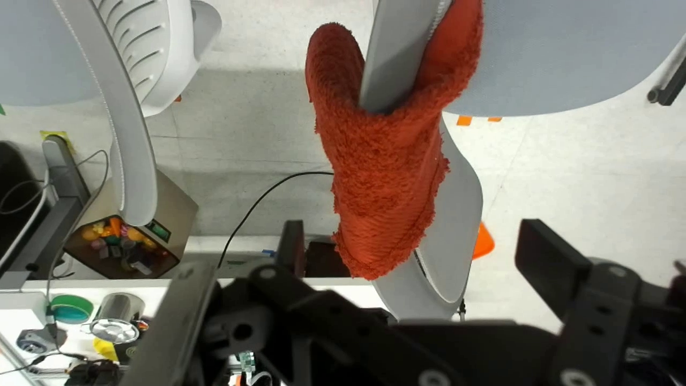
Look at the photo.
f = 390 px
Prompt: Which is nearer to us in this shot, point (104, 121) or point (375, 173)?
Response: Point (375, 173)

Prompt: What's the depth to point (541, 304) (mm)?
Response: 2071 mm

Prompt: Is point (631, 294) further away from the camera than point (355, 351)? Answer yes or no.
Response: Yes

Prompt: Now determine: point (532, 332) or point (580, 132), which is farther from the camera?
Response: Point (580, 132)

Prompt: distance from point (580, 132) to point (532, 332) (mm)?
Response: 1552 mm

